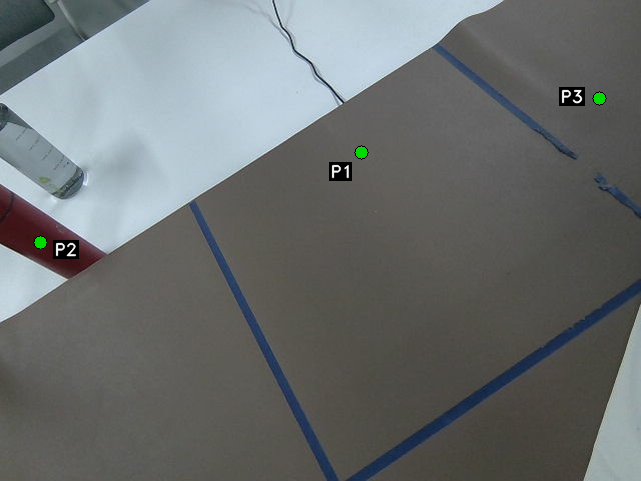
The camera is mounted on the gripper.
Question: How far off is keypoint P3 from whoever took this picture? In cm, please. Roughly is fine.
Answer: 55 centimetres

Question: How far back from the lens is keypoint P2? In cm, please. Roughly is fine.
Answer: 63 centimetres

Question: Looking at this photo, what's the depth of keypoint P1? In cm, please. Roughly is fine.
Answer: 60 centimetres

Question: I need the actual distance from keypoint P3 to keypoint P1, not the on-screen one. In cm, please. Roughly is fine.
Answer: 29 centimetres

